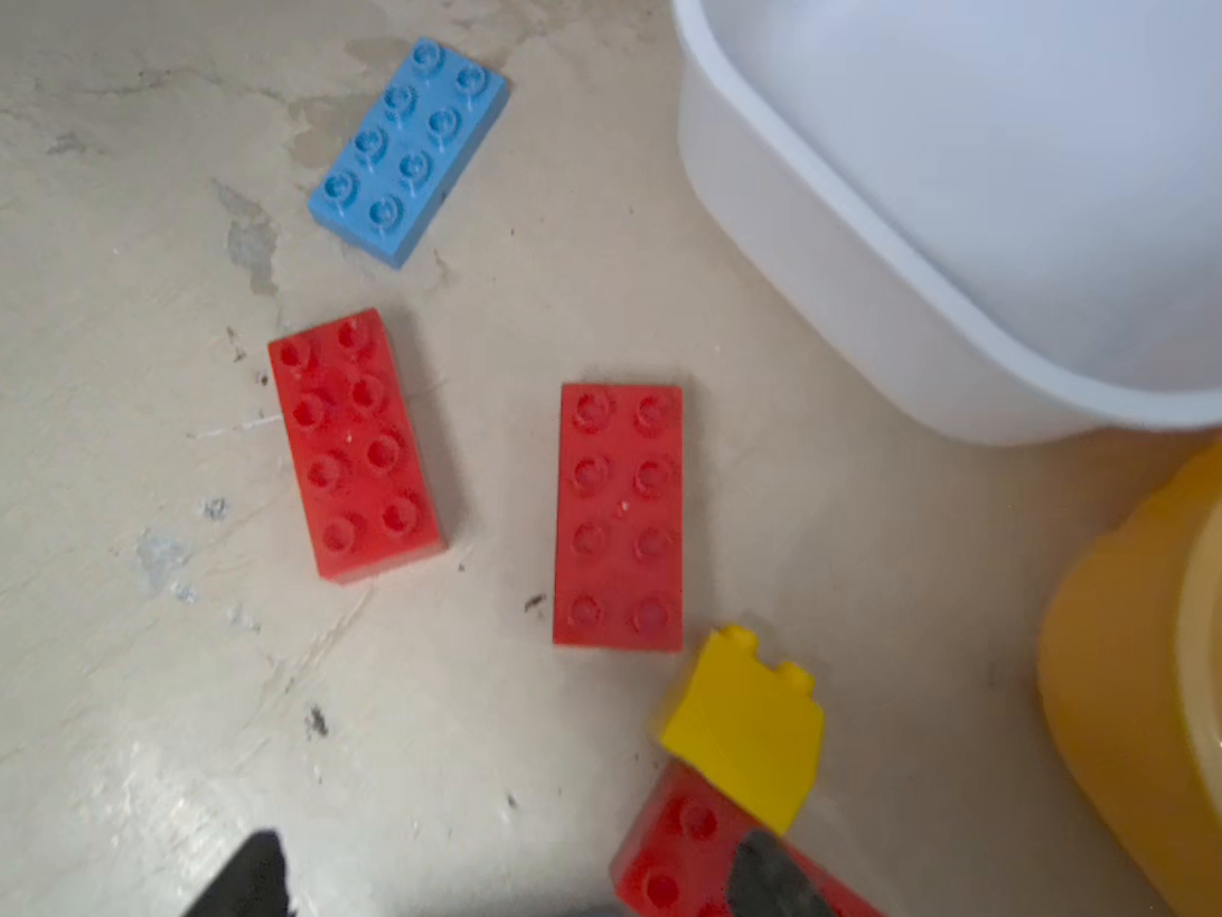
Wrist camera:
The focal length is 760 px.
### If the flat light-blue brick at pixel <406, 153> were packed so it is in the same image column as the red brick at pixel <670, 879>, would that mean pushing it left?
no

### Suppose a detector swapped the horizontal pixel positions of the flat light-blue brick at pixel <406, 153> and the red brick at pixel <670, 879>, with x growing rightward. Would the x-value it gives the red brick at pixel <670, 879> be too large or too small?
too small

